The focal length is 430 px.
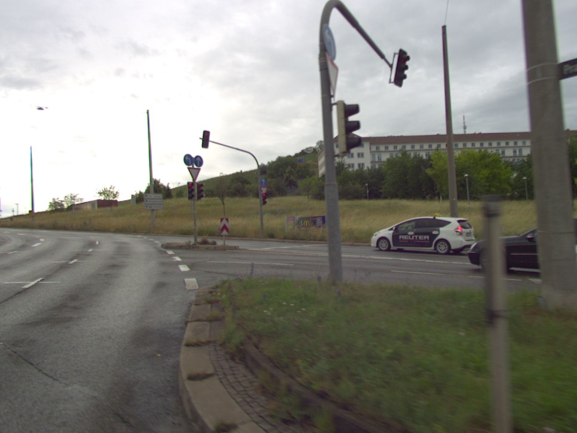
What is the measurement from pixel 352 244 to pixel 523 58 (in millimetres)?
23093

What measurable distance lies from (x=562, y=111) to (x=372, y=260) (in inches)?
486

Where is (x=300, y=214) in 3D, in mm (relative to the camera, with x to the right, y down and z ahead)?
(1488, -300, 54541)

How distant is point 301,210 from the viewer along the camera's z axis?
202 ft

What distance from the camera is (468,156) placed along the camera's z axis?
215 ft

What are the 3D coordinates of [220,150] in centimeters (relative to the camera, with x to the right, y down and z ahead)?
(-430, -410, 2739)

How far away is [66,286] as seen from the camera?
1051 centimetres

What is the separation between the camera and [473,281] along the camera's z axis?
10227 millimetres

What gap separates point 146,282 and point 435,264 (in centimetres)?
991

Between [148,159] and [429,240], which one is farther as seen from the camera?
[148,159]

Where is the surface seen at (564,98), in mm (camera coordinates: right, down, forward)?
(3295, -1367, 5073)

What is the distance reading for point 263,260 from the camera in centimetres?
1674

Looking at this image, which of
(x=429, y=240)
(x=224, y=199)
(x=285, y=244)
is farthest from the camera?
(x=224, y=199)

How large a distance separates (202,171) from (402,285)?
45.8 feet

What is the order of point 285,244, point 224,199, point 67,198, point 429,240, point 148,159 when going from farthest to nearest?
point 67,198 → point 224,199 → point 148,159 → point 285,244 → point 429,240

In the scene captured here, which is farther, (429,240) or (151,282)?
(429,240)

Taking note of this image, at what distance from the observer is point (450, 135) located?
21403 millimetres

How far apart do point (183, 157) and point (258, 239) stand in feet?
32.7

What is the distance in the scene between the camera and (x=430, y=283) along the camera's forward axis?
974 cm

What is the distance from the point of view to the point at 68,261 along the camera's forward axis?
697 inches

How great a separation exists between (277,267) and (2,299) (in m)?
7.39

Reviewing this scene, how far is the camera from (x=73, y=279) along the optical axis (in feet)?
39.7

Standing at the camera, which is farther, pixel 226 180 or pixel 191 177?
pixel 226 180
